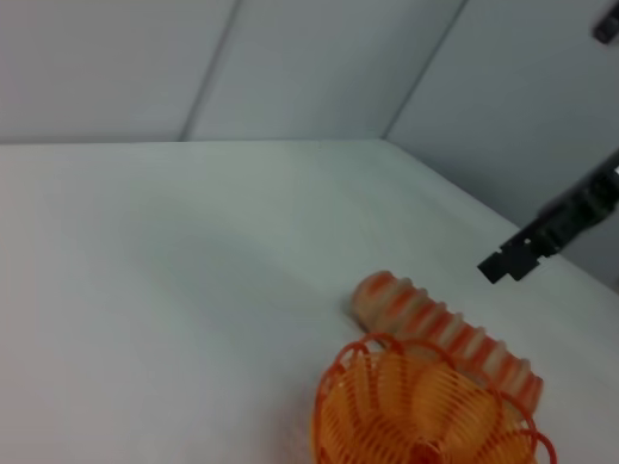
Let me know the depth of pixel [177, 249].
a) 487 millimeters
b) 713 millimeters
a)
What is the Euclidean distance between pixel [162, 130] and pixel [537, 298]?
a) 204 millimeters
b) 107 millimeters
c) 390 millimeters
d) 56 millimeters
c)
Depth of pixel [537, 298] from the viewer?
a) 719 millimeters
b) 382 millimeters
a)
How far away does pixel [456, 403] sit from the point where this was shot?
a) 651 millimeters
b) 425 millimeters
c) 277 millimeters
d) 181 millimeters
b)
